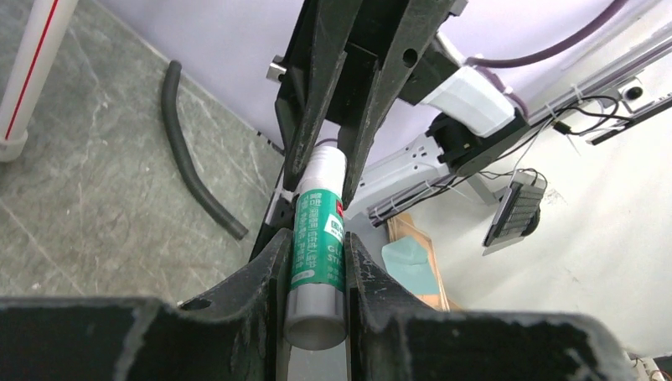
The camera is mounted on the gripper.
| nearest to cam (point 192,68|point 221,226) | point 221,226 |
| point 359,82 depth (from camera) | 20.7 cm |
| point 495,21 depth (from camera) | 71.3 cm |
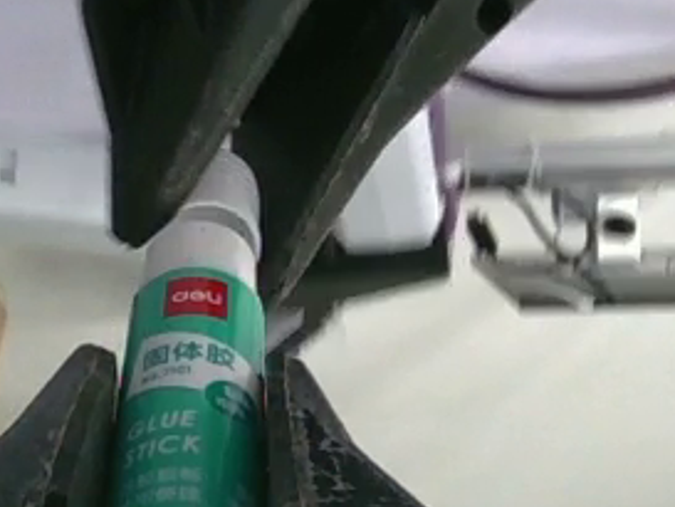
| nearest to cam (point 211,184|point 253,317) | point 253,317 |
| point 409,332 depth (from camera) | 141.2 cm |
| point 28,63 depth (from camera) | 82.8 cm |
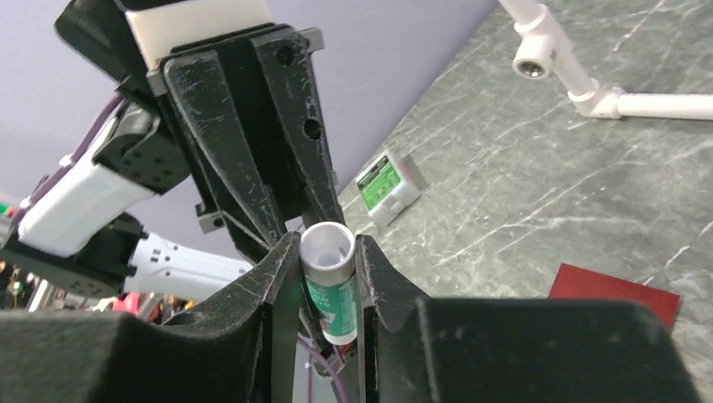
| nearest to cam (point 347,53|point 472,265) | point 472,265 |
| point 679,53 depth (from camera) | 46.8 cm |
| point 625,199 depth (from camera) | 44.2 cm |
